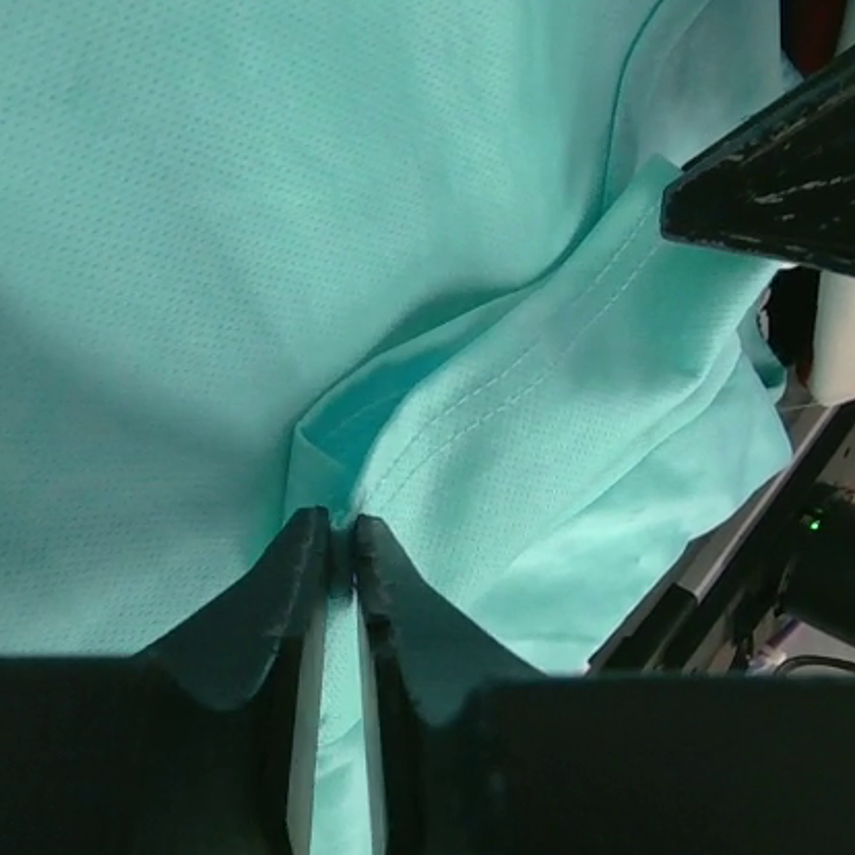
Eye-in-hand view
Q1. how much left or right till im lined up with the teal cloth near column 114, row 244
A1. About 3.3 cm left.

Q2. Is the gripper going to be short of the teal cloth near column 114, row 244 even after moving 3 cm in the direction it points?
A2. no

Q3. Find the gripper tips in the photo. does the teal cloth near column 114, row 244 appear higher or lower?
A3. The teal cloth near column 114, row 244 is higher in the photo.

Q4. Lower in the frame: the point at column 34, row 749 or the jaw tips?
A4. In the frame, the point at column 34, row 749 appears lower than the jaw tips.

